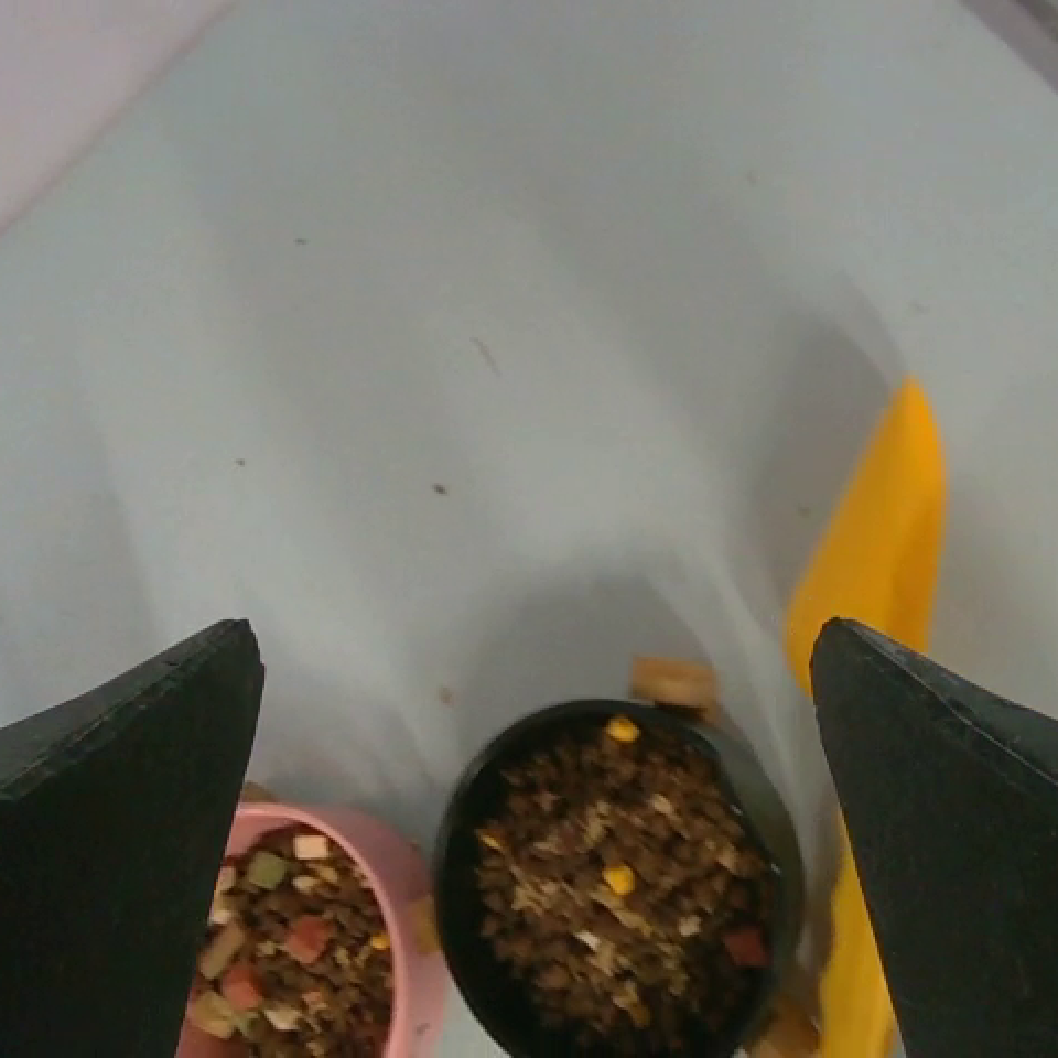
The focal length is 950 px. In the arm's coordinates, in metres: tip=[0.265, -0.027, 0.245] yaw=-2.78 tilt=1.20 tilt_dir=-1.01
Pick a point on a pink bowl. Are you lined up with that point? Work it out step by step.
Pink bowl: at (391, 860)
Going straight down, the gripper lands at: (814, 726)
Error right in the picture ≈ -0.159 m
Error up in the picture ≈ -0.050 m
Picture right, in the arm's axes = (cos(yaw), sin(yaw)) = (cos(-2.78), sin(-2.78)) = (-0.935, -0.354)
Picture up, in the arm's axes = (-sin(yaw), cos(yaw)) = (0.354, -0.935)
Move = error right × picture right + error up × picture up = -0.159 × (-0.935, -0.354) + (-0.050) × (0.354, -0.935) = (0.131, 0.103) m
New position = tip + move = (0.265, -0.027) + (0.131, 0.103) = (0.396, 0.076) m
Length of the move = √(0.131² + 0.103²) = 0.167 m
Lined up (within 0.02 m)? 0.167 ≥ 0.02, so no
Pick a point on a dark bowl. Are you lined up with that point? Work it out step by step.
Dark bowl: at (494, 992)
Going straight down, the gripper lands at: (814, 726)
Error right in the picture ≈ -0.111 m
Error up in the picture ≈ -0.093 m
Picture right, in the arm's axes = (cos(yaw), sin(yaw)) = (cos(-2.78), sin(-2.78)) = (-0.935, -0.354)
Picture up, in the arm's axes = (-sin(yaw), cos(yaw)) = (0.354, -0.935)
Move = error right × picture right + error up × picture up = -0.111 × (-0.935, -0.354) + (-0.093) × (0.354, -0.935) = (0.071, 0.126) m
New position = tip + move = (0.265, -0.027) + (0.071, 0.126) = (0.336, 0.099) m
Length of the move = √(0.071² + 0.126²) = 0.145 m
Lined up (within 0.02 m)? 0.145 ≥ 0.02, so no
